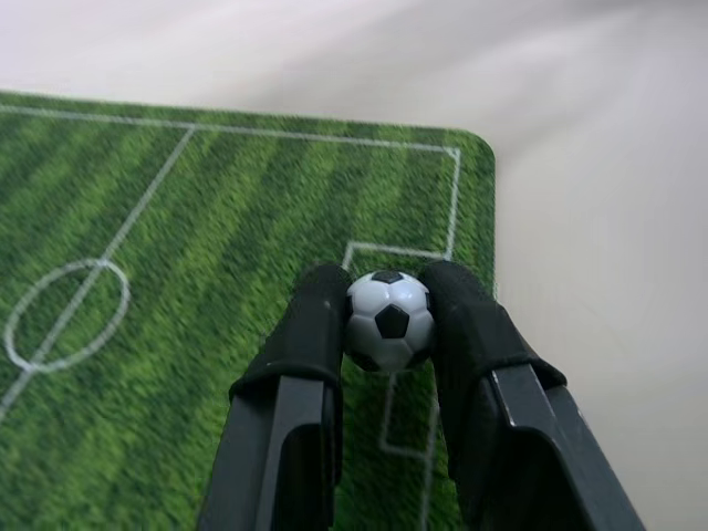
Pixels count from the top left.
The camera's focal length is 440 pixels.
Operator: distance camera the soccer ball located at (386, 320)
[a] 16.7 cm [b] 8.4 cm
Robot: b
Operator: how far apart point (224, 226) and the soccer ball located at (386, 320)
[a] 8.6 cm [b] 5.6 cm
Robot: a
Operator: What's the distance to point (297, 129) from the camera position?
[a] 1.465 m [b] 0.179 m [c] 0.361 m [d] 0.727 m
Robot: b
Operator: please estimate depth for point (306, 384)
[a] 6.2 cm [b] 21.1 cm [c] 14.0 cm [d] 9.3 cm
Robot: a
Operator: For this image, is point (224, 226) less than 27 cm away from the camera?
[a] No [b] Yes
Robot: b
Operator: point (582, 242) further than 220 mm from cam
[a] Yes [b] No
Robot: b
